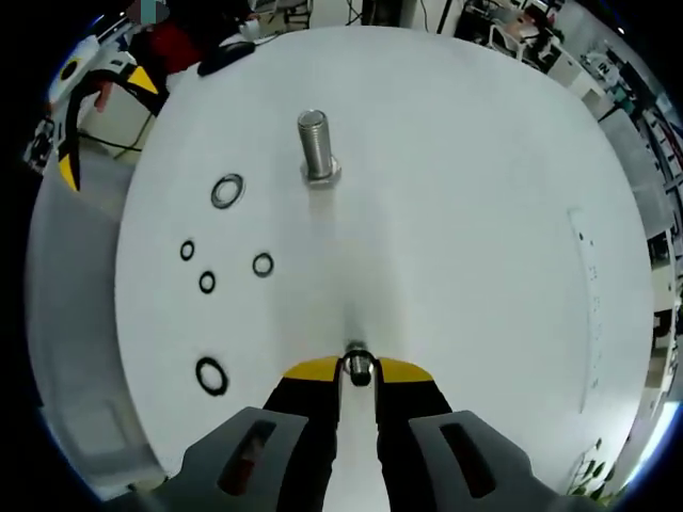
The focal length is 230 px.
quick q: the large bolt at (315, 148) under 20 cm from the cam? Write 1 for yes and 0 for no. 1
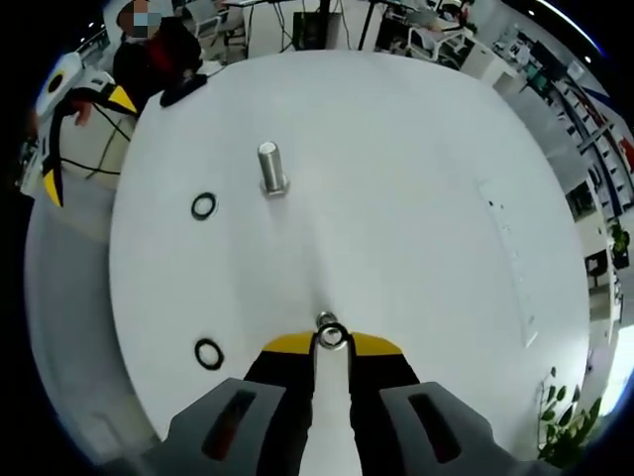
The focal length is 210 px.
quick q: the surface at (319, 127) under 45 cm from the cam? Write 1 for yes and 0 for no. 1
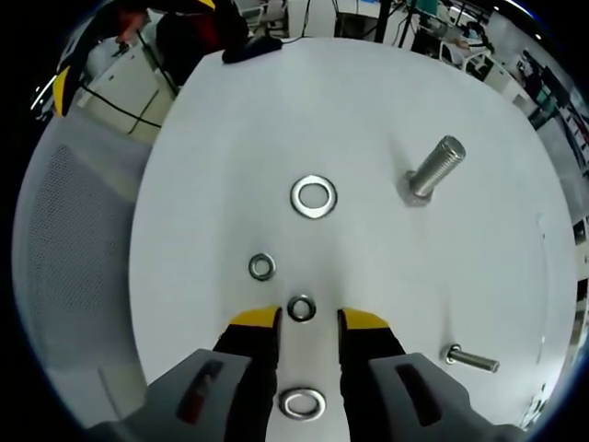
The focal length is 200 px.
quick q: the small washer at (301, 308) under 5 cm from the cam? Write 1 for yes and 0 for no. 0
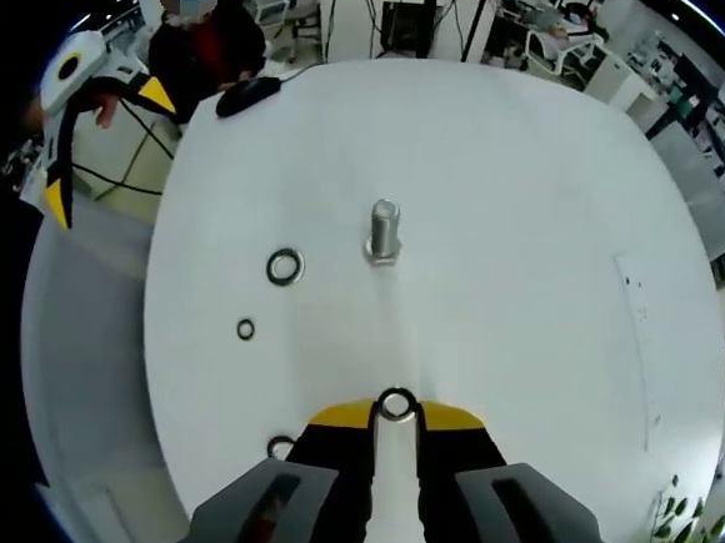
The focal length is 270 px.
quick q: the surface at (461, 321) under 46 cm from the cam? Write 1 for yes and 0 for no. 1
